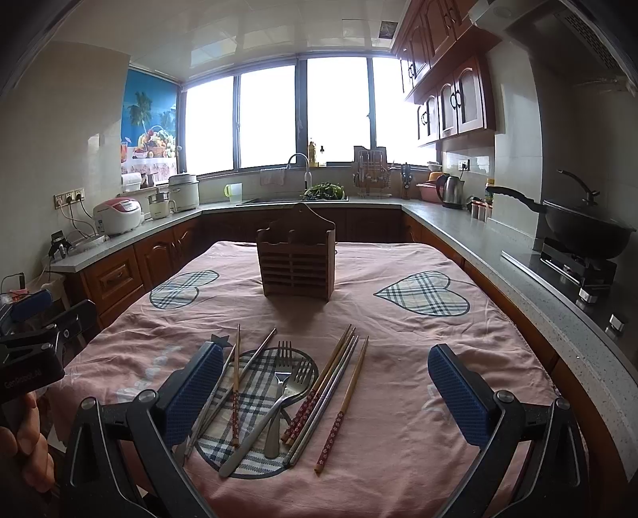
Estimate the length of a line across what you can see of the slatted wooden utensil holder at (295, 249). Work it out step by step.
Physical span ~ 19.0 cm
Edges: (295, 294), (296, 204)
Apparent span = sqrt((296 - 295)**2 + (294 - 204)**2) = 90 px
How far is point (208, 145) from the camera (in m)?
2.16
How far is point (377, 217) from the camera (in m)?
1.55
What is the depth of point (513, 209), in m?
0.74
